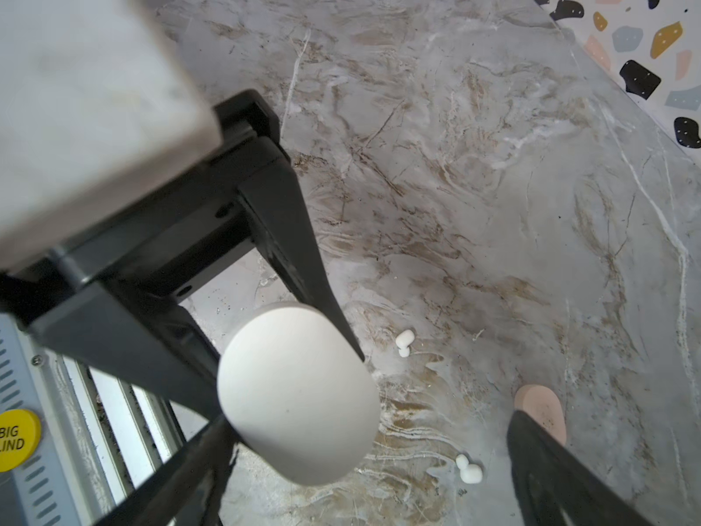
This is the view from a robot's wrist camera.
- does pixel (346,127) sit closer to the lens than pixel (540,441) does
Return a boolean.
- false
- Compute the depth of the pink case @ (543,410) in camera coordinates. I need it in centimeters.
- 27.7 cm
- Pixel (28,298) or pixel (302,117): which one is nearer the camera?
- pixel (28,298)
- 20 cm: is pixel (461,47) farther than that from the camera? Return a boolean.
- true
